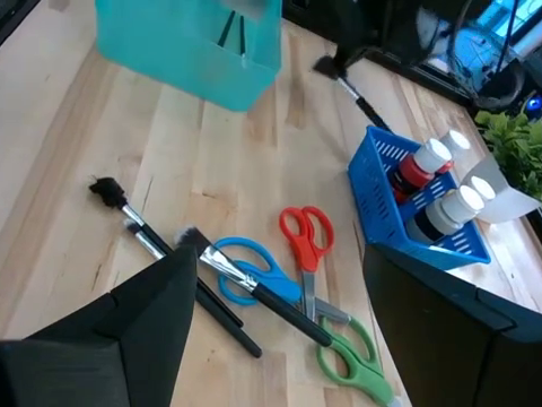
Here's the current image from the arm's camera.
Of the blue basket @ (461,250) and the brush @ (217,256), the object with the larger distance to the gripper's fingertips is the blue basket.
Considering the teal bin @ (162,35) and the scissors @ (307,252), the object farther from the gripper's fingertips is the teal bin.
